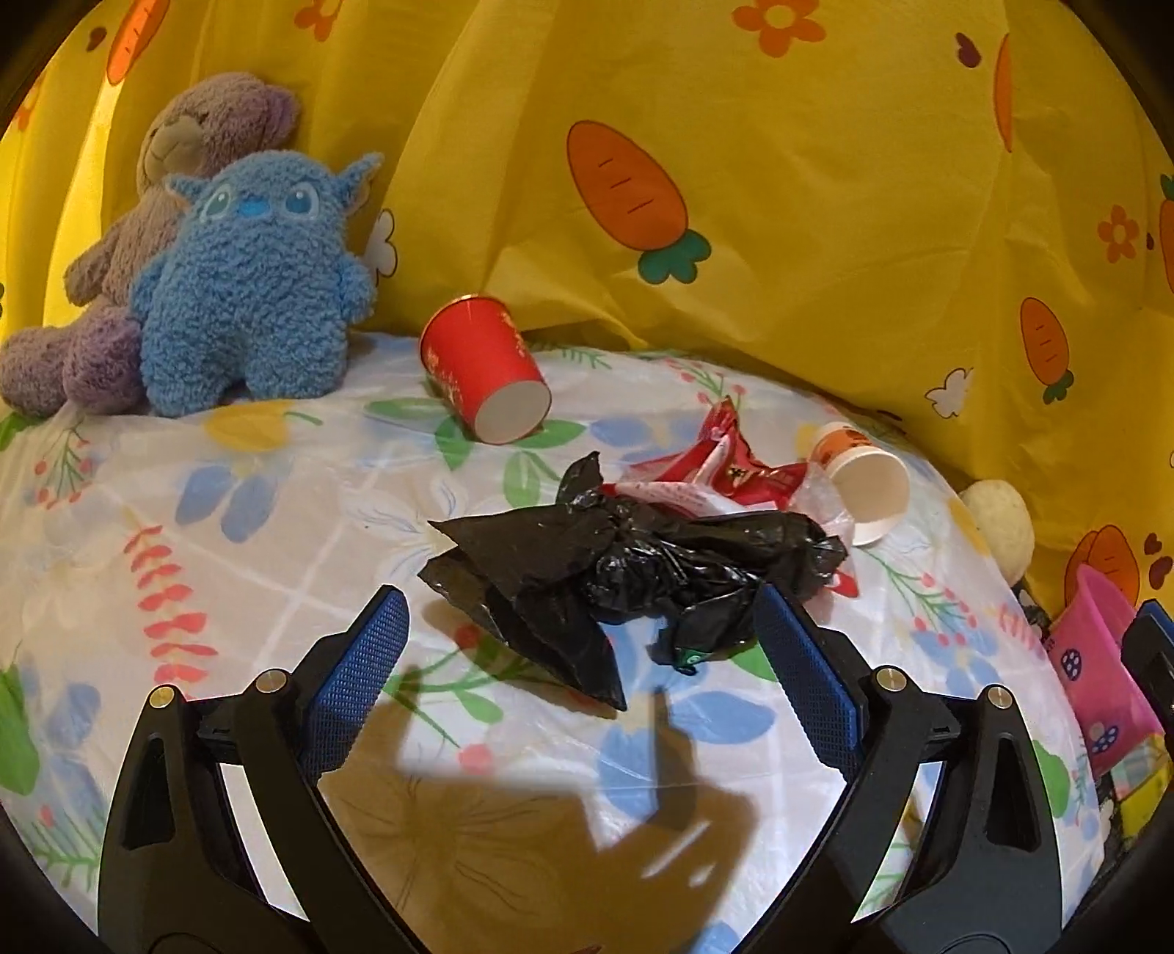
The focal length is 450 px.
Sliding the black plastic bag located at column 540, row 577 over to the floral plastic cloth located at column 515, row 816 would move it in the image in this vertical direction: down.
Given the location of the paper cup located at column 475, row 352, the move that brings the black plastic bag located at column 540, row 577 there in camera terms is 4.9 centimetres left, 10.7 centimetres up and 10.7 centimetres forward.
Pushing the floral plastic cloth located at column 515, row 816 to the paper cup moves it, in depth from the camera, farther
